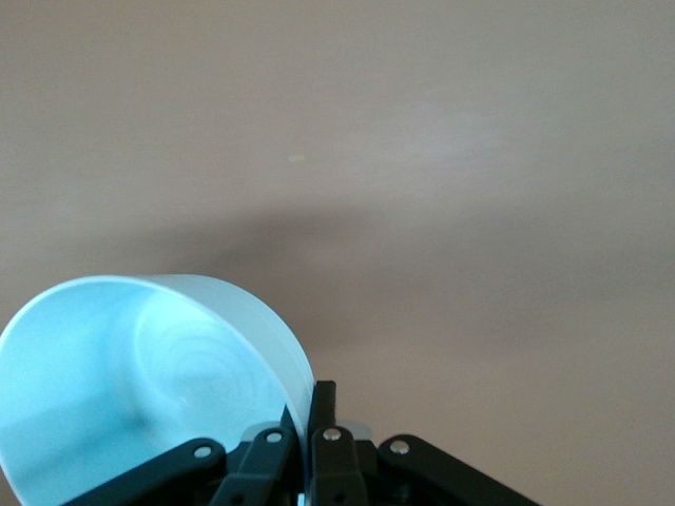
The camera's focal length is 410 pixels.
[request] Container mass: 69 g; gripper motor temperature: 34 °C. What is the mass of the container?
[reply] 69 g
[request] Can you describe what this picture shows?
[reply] A black gripper is holding the rim of a pale blue, open, cup-like container above a plain, blurry beige-grey surface.
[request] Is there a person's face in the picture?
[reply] No, there is no face in view.
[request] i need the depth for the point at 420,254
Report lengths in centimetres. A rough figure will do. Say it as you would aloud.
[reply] Thirty-four centimetres.
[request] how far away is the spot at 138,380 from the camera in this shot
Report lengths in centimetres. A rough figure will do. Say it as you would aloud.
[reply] Seventeen centimetres.
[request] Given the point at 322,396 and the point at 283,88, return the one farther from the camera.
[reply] The point at 283,88.
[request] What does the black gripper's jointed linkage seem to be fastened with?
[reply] Metal screws or pins
